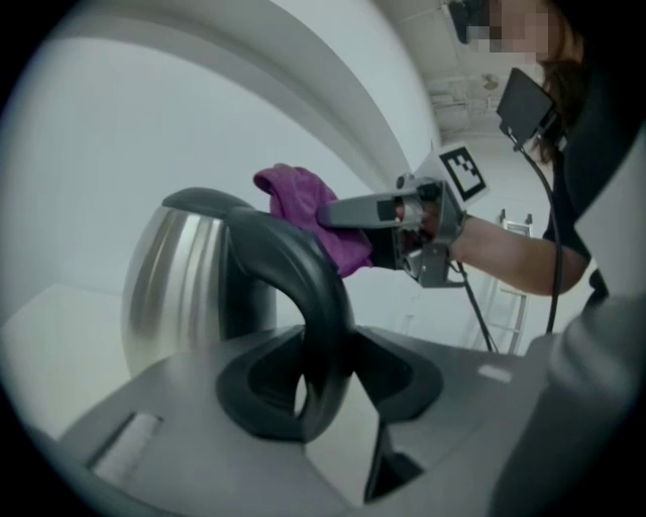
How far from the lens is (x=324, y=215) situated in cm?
12.6

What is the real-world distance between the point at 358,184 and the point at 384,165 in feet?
0.62

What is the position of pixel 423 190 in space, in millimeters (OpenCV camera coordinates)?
(90, -58, 114)

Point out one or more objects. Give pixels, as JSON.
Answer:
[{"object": "cloth", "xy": [304, 207]}]

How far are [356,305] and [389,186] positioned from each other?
0.63m

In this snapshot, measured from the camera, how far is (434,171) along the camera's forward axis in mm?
110

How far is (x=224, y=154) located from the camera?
24.0cm

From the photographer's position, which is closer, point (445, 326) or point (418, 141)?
point (418, 141)

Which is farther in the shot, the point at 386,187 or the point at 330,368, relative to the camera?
the point at 386,187

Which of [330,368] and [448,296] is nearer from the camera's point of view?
[330,368]

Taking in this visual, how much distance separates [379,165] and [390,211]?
632 millimetres

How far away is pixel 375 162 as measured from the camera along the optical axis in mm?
581

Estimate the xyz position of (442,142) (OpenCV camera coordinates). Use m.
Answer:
(1.471, -1.385, 1.304)

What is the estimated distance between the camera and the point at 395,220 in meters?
0.12

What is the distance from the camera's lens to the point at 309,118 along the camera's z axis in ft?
1.11

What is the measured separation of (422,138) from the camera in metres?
0.65

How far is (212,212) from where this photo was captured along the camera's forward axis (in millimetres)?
99

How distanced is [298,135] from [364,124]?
23.9 cm
